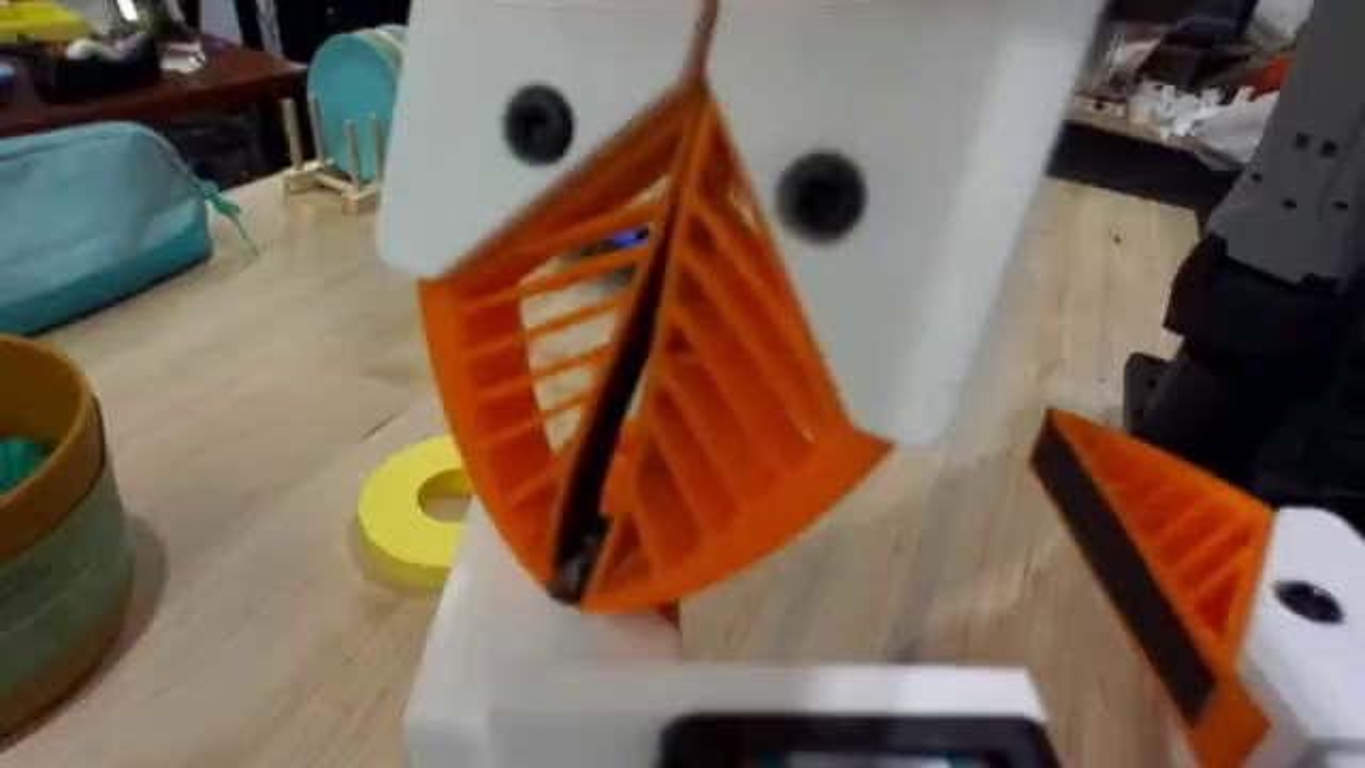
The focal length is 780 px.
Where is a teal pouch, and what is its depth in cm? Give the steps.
Location: (107, 195)
Edge pixels: (119, 124), (119, 297)
Size in the image = 297 - 124 = 173 px
Real size ≈ 11.4 cm
Distance = focal length · real size / size in the image = 780 · 11.4 / 173 = 51.4 cm
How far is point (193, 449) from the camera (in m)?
0.401
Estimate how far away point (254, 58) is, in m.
1.348
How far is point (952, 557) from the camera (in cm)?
38.4
